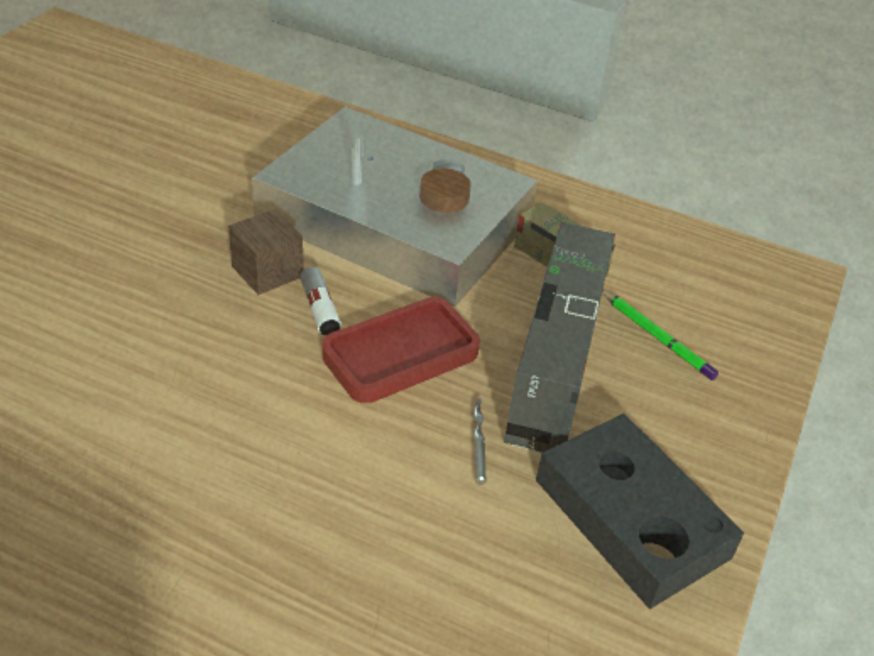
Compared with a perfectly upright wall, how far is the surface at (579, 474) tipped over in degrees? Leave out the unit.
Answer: 90
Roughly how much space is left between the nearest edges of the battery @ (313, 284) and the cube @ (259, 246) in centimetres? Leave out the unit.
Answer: 0.8
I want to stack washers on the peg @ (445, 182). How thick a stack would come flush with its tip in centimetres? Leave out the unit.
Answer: 1.5
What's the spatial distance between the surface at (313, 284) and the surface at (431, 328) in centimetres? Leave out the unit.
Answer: 10.2
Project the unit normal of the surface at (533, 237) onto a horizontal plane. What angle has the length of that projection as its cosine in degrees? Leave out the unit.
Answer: 0
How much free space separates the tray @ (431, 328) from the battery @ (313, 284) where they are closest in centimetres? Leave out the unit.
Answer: 0.9
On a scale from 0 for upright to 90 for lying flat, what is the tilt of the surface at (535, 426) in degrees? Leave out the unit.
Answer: 0
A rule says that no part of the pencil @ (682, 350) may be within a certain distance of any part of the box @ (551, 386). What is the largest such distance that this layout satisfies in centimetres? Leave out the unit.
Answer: 0.6
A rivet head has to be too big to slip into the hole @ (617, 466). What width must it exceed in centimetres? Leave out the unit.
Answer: 2.4
